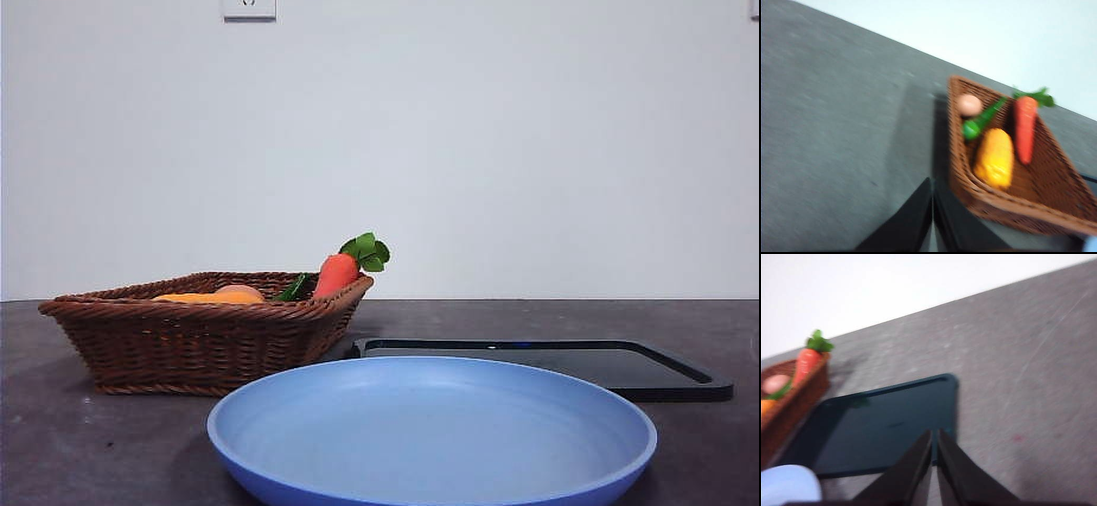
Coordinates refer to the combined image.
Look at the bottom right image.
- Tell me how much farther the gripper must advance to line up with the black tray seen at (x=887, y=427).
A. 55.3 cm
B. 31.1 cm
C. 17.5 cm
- C. 17.5 cm
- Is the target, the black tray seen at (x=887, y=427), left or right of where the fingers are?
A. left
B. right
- A. left
